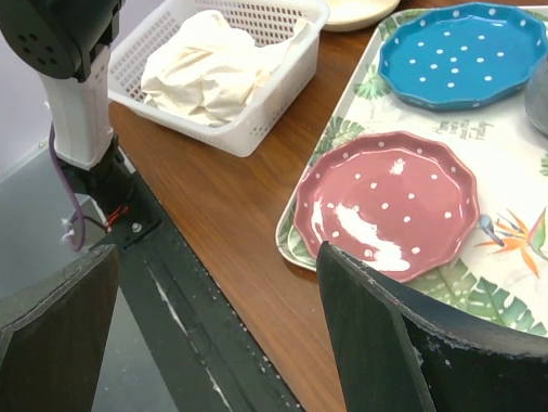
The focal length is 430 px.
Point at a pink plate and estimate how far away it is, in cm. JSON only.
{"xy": [391, 197], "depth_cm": 48.7}
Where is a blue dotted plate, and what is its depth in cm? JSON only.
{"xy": [466, 56], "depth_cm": 55.8}
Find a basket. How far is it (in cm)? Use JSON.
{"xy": [269, 16], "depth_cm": 67.2}
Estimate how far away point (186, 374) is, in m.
0.478
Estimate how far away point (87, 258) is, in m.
0.124
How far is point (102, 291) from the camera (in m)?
0.128
